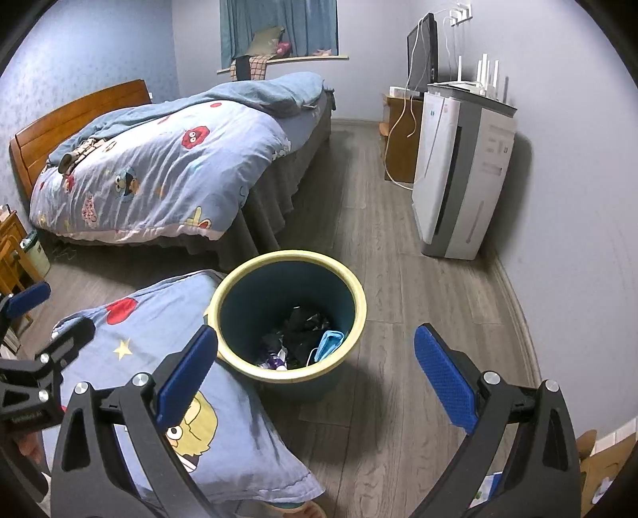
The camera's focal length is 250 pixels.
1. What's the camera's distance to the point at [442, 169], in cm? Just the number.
63.5
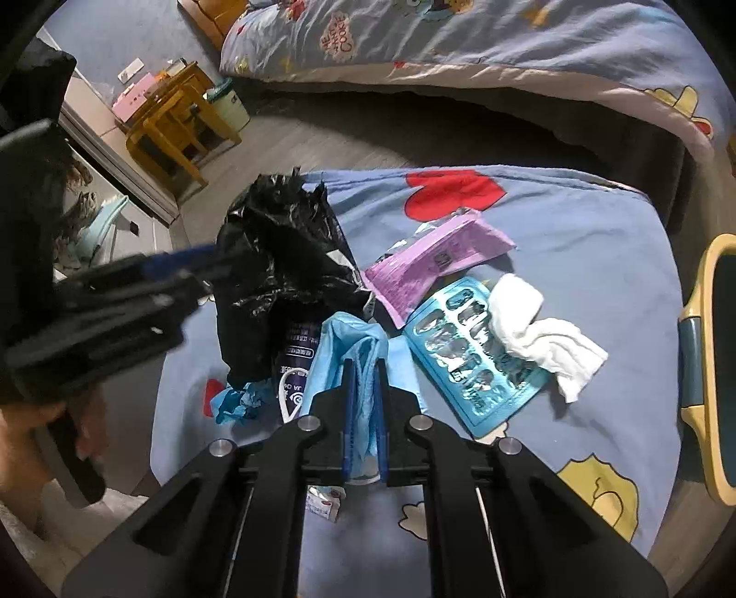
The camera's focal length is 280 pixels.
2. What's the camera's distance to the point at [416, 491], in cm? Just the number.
15.2
